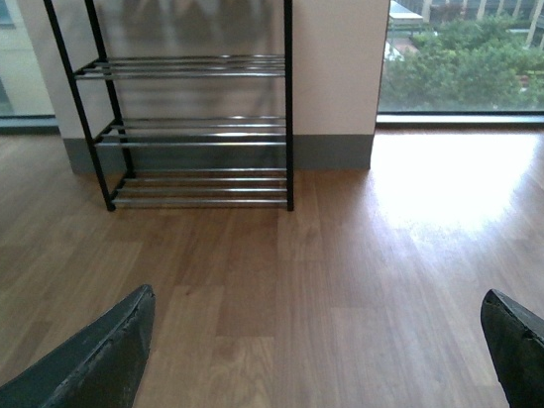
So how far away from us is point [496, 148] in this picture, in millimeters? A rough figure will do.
1392 mm or so.

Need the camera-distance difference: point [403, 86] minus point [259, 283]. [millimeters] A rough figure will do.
by 639 mm

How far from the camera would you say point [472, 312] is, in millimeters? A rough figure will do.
Somewhere near 751 mm.

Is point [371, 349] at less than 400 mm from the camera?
no

